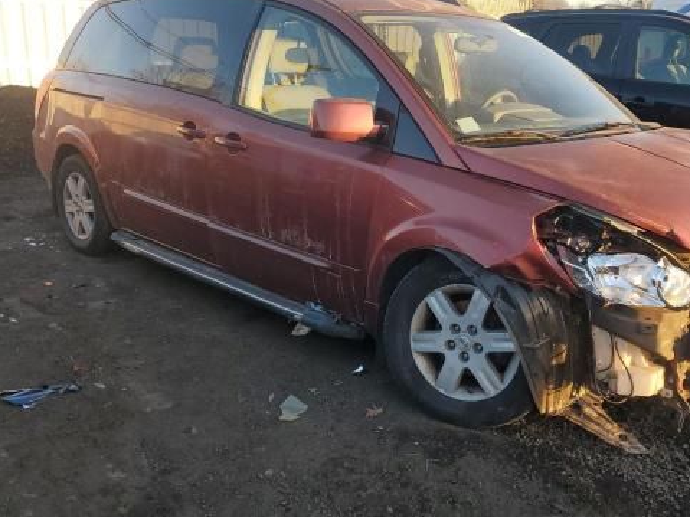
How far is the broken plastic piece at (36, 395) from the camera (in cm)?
335.7
